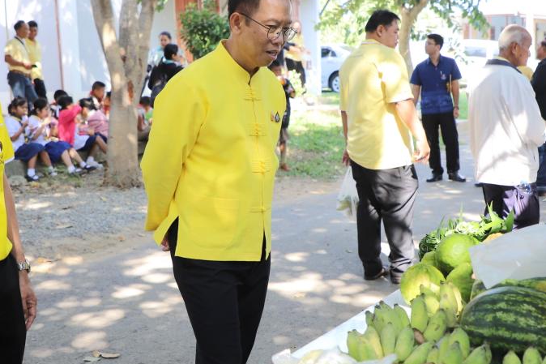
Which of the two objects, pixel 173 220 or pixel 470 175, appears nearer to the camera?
pixel 173 220

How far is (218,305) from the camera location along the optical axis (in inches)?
133

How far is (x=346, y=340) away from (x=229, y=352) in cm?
73

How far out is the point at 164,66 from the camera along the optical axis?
1373cm

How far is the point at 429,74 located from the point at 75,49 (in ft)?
27.2

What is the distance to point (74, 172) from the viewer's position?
12.0 meters

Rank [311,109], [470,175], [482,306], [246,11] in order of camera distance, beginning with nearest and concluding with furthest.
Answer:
1. [482,306]
2. [246,11]
3. [470,175]
4. [311,109]

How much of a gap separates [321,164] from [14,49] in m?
6.06

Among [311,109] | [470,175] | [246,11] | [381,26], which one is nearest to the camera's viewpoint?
[246,11]

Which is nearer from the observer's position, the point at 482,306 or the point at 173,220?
the point at 482,306

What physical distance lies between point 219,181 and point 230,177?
0.16 ft

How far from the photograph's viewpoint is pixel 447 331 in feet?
9.21

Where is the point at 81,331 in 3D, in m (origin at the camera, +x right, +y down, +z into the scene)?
(-1.41, 1.10, 5.76)

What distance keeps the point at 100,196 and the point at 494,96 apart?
5639 millimetres

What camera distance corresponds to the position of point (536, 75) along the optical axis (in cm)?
1140

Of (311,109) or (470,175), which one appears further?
(311,109)

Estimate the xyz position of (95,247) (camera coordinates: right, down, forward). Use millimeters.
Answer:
(-1858, 689, 8196)

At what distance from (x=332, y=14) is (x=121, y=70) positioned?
38.1 ft

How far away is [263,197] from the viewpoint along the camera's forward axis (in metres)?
3.49

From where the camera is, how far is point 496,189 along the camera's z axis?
702 centimetres

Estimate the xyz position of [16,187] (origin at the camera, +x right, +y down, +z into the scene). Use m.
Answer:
(-3.64, 0.08, 11.06)

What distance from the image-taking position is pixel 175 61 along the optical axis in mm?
14318

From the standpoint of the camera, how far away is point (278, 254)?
26.0 ft
